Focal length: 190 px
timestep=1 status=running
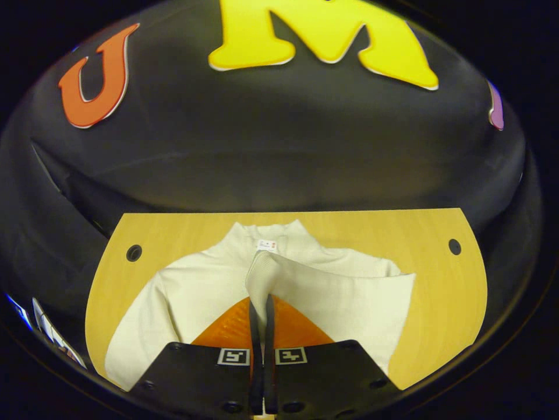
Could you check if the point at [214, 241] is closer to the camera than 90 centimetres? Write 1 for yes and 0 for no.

1

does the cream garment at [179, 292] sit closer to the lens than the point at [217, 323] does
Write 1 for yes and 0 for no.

0

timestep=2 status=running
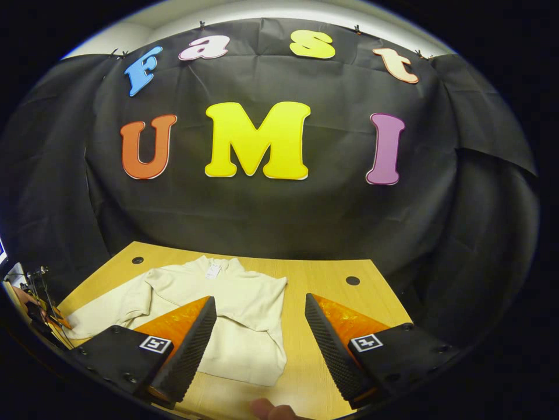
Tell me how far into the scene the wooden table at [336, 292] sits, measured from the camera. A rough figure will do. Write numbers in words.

fifty-six centimetres

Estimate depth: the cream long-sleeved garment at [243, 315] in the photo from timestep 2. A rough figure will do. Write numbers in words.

forty centimetres

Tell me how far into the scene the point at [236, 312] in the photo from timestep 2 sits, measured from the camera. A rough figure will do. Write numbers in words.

forty centimetres

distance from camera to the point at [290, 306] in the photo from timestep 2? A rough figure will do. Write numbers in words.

forty-nine centimetres

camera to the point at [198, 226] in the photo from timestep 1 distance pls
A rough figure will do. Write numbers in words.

forty-four centimetres

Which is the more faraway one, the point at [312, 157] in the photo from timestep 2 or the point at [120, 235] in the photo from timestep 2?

the point at [120, 235] in the photo from timestep 2

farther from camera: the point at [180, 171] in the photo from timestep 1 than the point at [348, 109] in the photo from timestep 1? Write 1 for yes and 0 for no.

1

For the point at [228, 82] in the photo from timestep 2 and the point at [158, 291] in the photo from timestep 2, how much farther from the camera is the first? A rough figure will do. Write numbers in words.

seven centimetres

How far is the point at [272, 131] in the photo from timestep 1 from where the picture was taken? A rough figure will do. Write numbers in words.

twenty-nine centimetres

